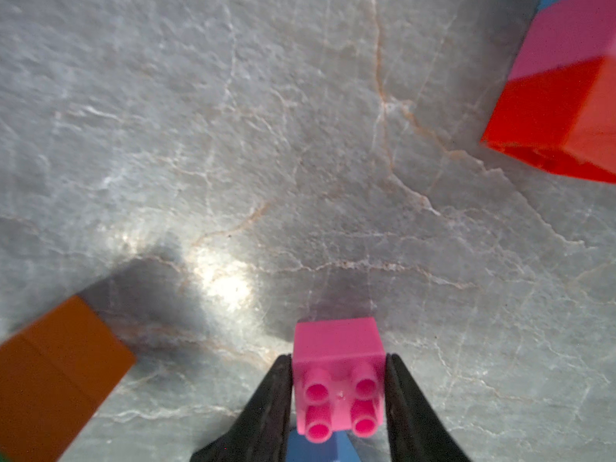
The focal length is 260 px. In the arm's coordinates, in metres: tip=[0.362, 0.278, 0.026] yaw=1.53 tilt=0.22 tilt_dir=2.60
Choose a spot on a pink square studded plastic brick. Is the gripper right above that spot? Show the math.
Pink square studded plastic brick: pixel (338, 380)
Where the gripper would land: (338, 372)
Gap right in the image ≈ 0.000 m
Gap up in the image ≈ 0.002 m
Image right, in the arm's axes = (cos(yaw), sin(yaw)) = (cos(1.53), sin(1.53)) = (0.041, 0.999)
Image up, in the arm's axes = (-sin(yaw), cos(yaw)) = (-0.999, 0.041)
Move = gap right × image right + gap up × image up = 0.000 × (0.041, 0.999) + 0.002 × (-0.999, 0.041) = (-0.002, 0.000) m
Target = tip + move = (0.362, 0.278) + (-0.002, 0.000) = (0.360, 0.278) m
Length of the move = √((-0.002)² + 0.000²) = 0.002 m
Lined up (within 0.02 m)? 0.002 < 0.02, so yes
